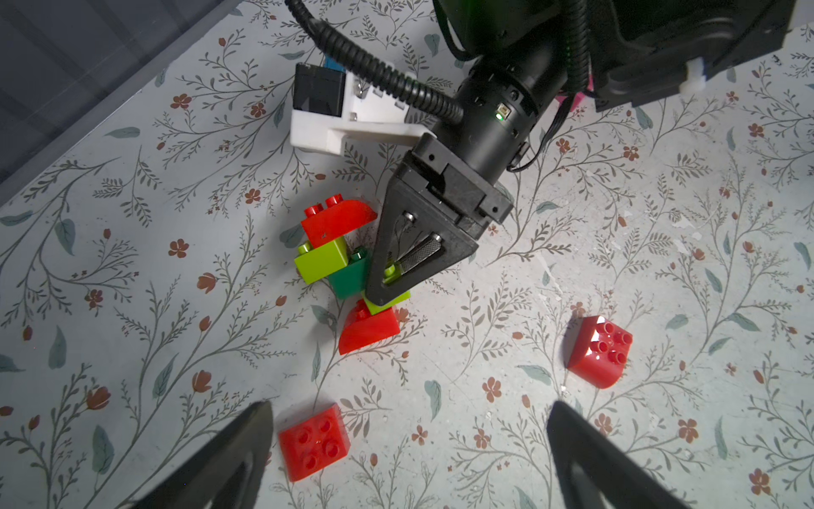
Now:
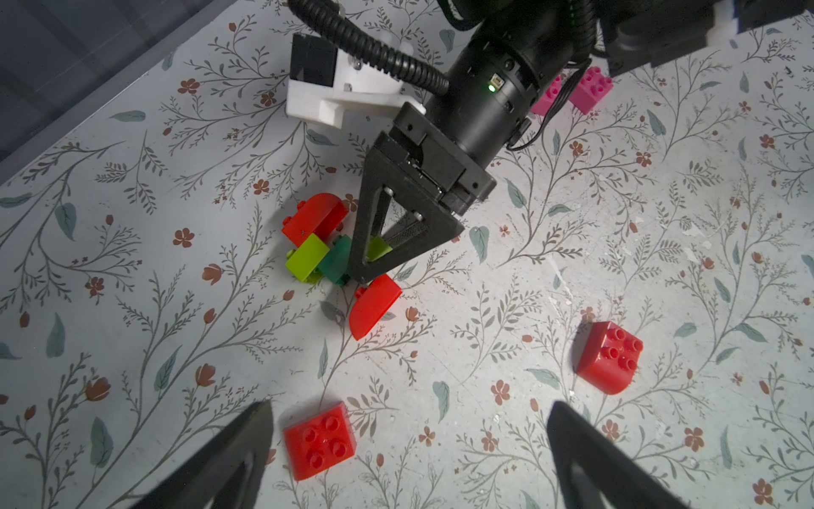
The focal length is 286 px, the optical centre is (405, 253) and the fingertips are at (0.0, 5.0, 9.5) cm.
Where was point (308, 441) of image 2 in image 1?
[301, 442]
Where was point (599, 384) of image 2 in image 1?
[591, 378]
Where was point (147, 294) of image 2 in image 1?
[144, 304]
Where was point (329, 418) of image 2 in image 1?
[321, 420]
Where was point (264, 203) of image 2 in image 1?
[256, 212]
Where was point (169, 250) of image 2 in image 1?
[165, 261]
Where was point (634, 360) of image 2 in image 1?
[623, 353]
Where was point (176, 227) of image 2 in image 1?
[171, 238]
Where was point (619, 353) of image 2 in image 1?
[609, 347]
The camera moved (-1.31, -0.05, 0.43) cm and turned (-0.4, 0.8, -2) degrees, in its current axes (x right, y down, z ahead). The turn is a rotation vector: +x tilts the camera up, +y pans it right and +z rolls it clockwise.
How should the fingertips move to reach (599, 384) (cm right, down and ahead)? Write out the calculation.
Match in image 1: (591, 378)
Lens distortion: small
Corrected for the turn = (591, 378) rotated by (0.4, -0.8, 2) degrees = (580, 381)
Shift in x = 580 − 599 = -19 px
Pixels from centre = 580 − 405 = 175 px
Depth = (focal length × move right − pixels from centre × move ahead) ÷ shift = (286 × (-1.31) − 175 × 0.43) ÷ (-19) = (-374.66 − 75.25) ÷ (-19) = -449.91 ÷ (-19) = 23.7 cm
Right of the camera ≈ 16.1 cm
Down from the camera ≈ 10.1 cm
From the fingertips = (right, down, depth) − fingertips = (16.1, 10.1, 23.7) − (0.0, 5.0, 9.5) = (16.1, 5.1, 14.2) cm
Between the fingers? no
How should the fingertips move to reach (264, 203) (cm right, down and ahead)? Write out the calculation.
Match in image 1: (256, 212)
Lens distortion: small
Corrected for the turn = (256, 212) rotated by (0.4, -0.8, 2) degrees = (252, 204)
Shift in x = 252 − 264 = -12 px
Pixels from centre = 252 − 405 = -153 px
Depth = (focal length × move right − pixels from centre × move ahead) ÷ shift = (286 × (-1.31) − (-153) × 0.43) ÷ (-12) = (-374.66 − (-65.79)) ÷ (-12) = -308.87 ÷ (-12) = 25.7 cm
Right of the camera ≈ -12.7 cm
Down from the camera ≈ -4.2 cm
From the fingertips = (right, down, depth) − fingertips = (-12.7, -4.2, 25.7) − (0.0, 5.0, 9.5) = (-12.7, -9.2, 16.2) cm
Between the fingers? no
